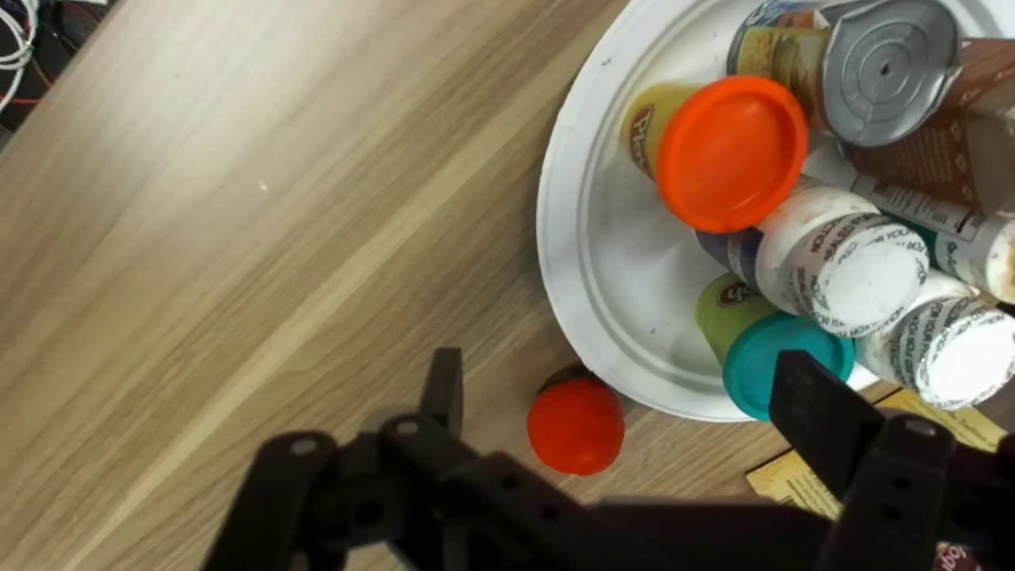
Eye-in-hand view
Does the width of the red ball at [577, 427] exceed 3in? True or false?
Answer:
false
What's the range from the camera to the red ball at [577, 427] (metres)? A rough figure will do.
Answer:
0.25
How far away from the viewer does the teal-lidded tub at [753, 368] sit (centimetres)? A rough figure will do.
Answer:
23
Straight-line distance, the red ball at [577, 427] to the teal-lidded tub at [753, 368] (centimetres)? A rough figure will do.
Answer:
8
